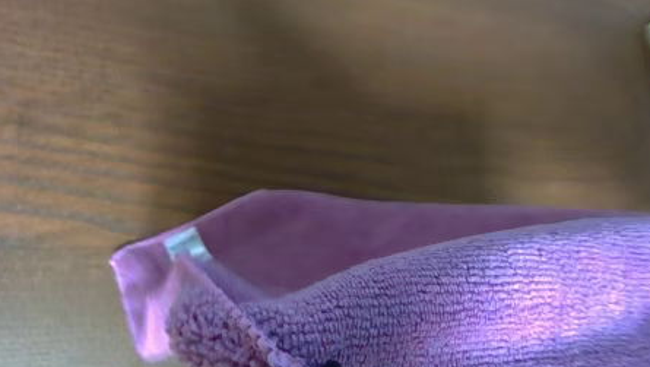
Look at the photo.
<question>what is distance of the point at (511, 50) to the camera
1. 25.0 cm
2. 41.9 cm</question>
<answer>2</answer>
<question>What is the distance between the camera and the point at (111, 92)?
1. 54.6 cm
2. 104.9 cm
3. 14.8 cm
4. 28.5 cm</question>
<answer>4</answer>
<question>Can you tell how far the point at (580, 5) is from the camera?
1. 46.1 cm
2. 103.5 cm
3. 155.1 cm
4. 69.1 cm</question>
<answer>1</answer>
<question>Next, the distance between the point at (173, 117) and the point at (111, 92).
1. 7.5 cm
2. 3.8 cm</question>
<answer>2</answer>
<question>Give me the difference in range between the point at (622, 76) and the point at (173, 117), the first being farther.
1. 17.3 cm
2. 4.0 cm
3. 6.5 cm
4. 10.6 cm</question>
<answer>1</answer>
